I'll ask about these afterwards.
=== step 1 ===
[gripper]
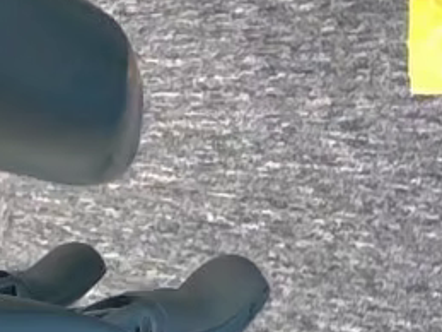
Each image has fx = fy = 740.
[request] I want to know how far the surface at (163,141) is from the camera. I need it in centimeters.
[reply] 30.9 cm
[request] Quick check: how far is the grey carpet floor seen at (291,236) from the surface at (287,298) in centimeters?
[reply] 2.2 cm
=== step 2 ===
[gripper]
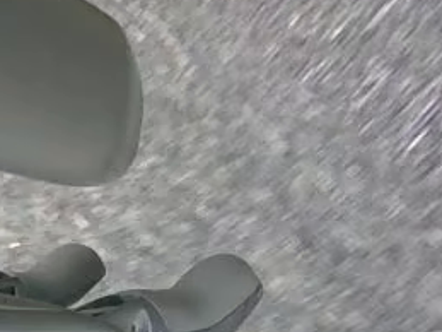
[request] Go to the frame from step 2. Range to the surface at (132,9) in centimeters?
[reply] 30.5 cm
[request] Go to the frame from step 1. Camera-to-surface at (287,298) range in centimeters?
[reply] 28.2 cm
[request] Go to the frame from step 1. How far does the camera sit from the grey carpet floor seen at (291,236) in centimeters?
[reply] 28.2 cm
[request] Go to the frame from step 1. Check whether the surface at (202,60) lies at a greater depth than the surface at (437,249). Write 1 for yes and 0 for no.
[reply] 1
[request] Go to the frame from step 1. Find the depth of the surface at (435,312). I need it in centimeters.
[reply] 26.0 cm
